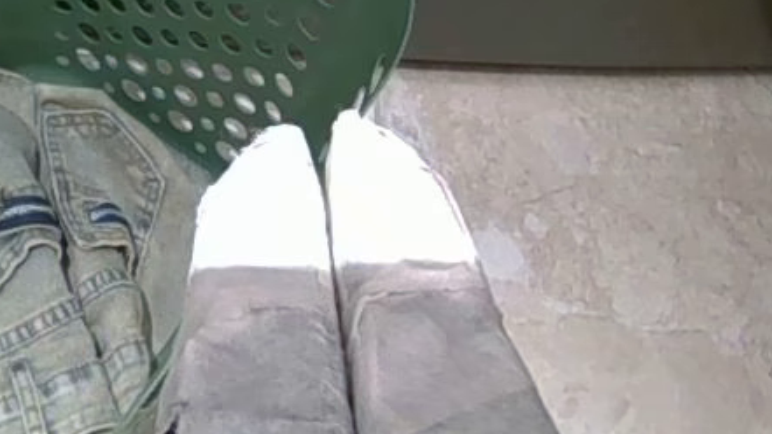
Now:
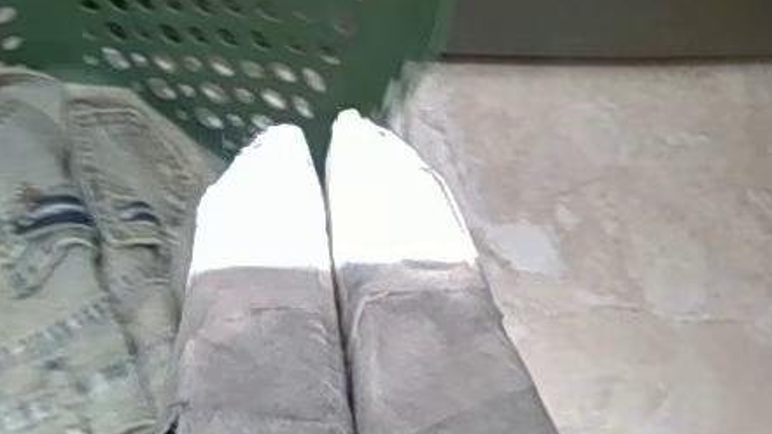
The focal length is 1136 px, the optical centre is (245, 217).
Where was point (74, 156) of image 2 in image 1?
[44, 157]
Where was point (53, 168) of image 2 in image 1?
[22, 169]
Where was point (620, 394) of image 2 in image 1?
[586, 403]
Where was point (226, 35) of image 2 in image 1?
[197, 38]
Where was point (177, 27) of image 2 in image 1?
[148, 29]
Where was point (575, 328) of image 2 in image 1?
[542, 336]
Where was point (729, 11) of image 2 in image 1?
[700, 23]
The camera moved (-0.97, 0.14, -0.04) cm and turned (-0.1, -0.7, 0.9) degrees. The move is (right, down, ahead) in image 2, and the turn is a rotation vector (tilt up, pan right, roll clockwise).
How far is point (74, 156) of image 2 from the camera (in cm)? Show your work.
Same point in image 1: (44, 157)
Lens distortion: small
With the camera's turn undone = (44, 157) rotated by (0.1, 0.7, -0.9) degrees = (57, 158)
Shift in x = 57 - 74 = -17 px
Pixels from centre = 57 - 245 = -188 px
Depth = (focal length * move right - pixels from centre * move ahead) / shift = (1136 * (-0.97) - (-188) * (-0.04)) / (-17) = (-1101.92 - 7.52) / (-17) = -1109.44 / (-17) = 65.3 cm
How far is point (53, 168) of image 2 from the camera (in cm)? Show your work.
Same point in image 1: (22, 169)
Lens distortion: small
With the camera's turn undone = (22, 169) rotated by (0.1, 0.7, -0.9) degrees = (36, 171)
Shift in x = 36 - 53 = -17 px
Pixels from centre = 36 - 245 = -209 px
Depth = (focal length * move right - pixels from centre * move ahead) / shift = (1136 * (-0.97) - (-209) * (-0.04)) / (-17) = (-1101.92 - 8.36) / (-17) = -1110.28 / (-17) = 65.3 cm
